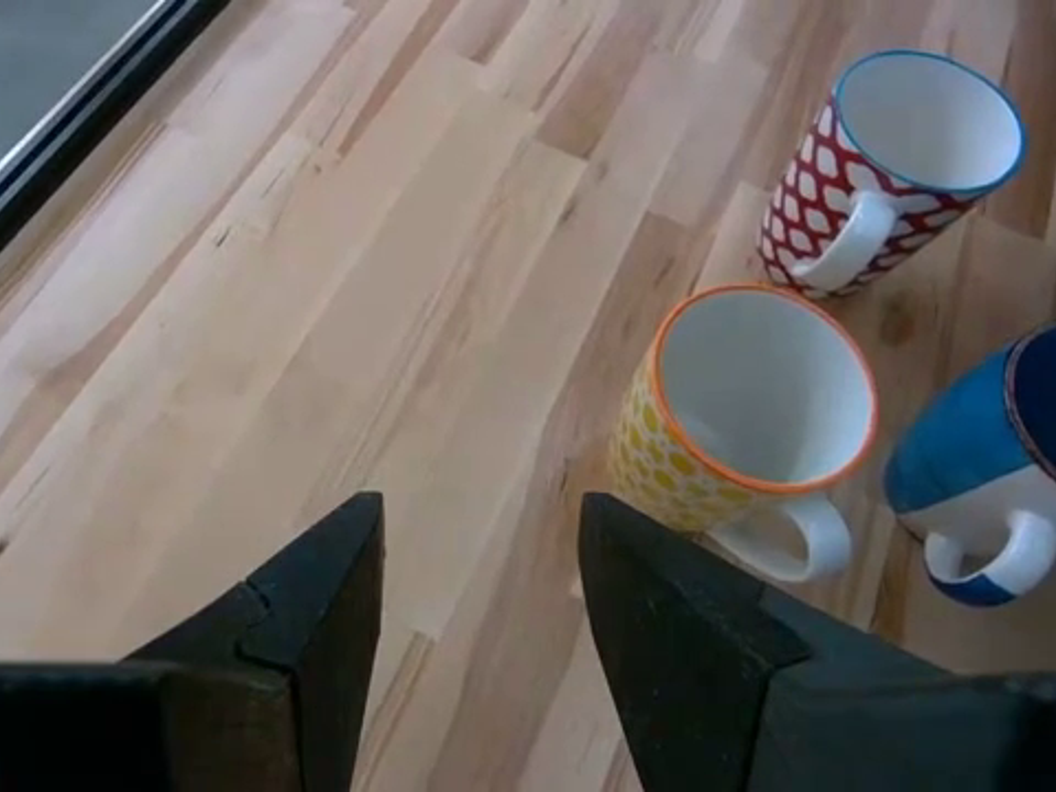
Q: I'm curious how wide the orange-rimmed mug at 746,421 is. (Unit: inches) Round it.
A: 3 in
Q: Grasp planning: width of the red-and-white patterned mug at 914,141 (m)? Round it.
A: 0.08 m
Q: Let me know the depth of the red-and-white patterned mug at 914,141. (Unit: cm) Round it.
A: 34 cm
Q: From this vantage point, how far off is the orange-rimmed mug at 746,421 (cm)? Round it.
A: 33 cm
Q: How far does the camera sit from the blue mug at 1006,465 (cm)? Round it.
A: 27 cm
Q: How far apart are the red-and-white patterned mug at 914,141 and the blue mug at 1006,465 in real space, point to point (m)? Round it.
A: 0.16 m
